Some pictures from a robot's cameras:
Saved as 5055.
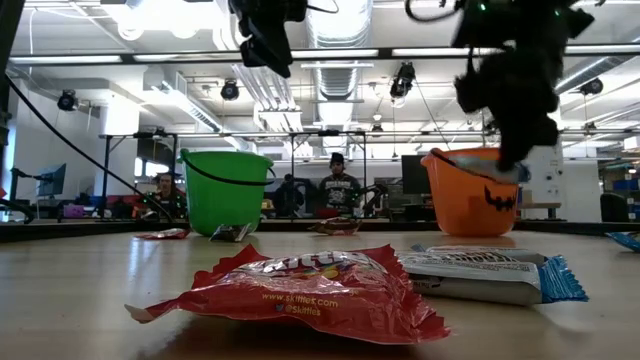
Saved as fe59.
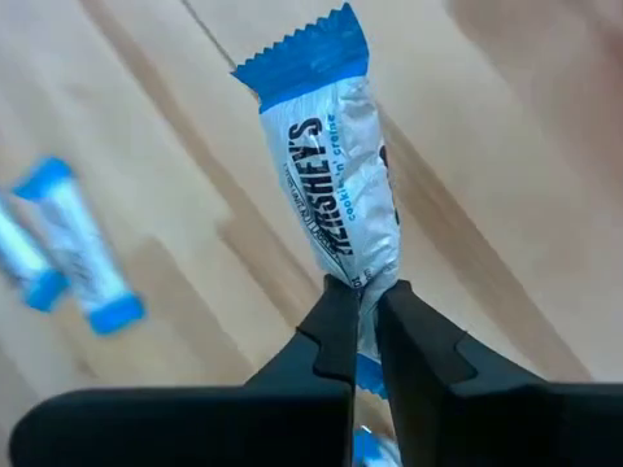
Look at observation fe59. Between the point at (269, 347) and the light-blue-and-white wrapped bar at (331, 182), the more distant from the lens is the point at (269, 347).
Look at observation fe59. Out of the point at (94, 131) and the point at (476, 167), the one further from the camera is the point at (94, 131).
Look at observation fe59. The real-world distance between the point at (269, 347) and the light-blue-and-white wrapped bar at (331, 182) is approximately 14.4 centimetres.
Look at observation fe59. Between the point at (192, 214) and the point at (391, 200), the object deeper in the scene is the point at (192, 214).
